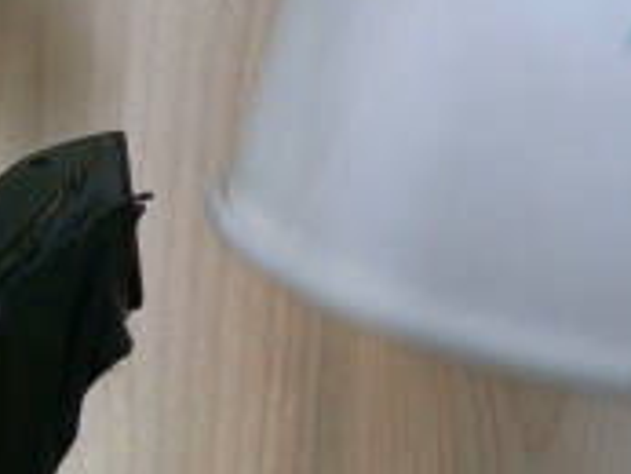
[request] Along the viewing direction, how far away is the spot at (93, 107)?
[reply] 18.9 centimeters.
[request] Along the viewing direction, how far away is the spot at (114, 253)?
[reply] 9.3 centimeters.
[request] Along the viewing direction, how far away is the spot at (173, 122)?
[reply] 18.8 centimeters.
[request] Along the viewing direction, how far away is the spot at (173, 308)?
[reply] 18.7 centimeters.
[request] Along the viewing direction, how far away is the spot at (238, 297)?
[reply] 18.6 centimeters.
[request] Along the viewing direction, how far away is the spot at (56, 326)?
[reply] 8.1 centimeters.
